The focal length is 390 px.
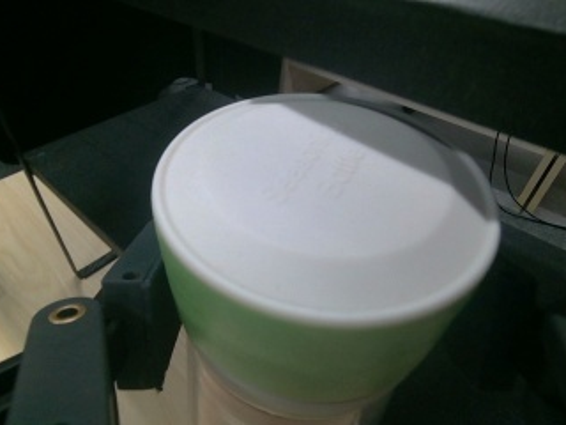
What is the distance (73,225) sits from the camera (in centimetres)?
49.0

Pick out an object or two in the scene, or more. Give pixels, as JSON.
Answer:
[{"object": "green band", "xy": [280, 340]}, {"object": "lid", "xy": [324, 200]}]

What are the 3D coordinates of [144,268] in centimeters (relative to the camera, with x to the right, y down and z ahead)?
(-2.7, 1.1, 7.4)

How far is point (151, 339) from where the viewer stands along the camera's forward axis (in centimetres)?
7.3

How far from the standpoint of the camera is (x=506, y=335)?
7.7 centimetres

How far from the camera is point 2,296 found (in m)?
0.40

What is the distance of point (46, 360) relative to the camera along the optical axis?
5.5cm

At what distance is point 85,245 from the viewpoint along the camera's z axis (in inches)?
18.42

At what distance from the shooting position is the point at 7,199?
1.705ft

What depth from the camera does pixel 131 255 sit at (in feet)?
0.26

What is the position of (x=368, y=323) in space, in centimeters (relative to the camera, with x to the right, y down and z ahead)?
(1.2, 1.5, 5.3)
